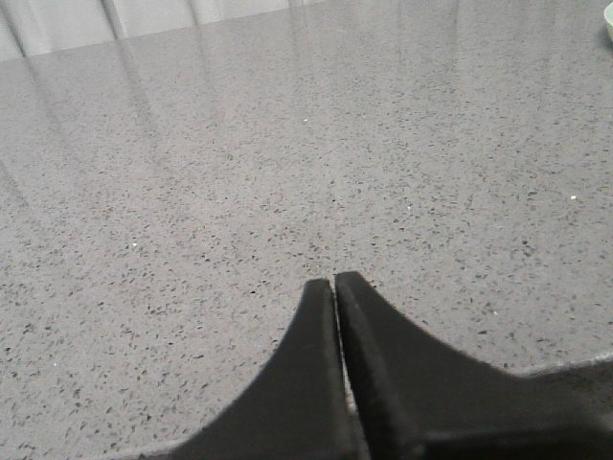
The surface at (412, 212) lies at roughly 247 millimeters from the camera.
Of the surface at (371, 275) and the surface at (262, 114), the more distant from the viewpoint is the surface at (262, 114).
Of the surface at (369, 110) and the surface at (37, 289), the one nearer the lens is the surface at (37, 289).
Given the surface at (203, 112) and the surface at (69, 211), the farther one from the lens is the surface at (203, 112).
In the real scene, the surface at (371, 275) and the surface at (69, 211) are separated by 198 millimeters, point to point.
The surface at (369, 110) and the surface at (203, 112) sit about 141 millimeters from each other.
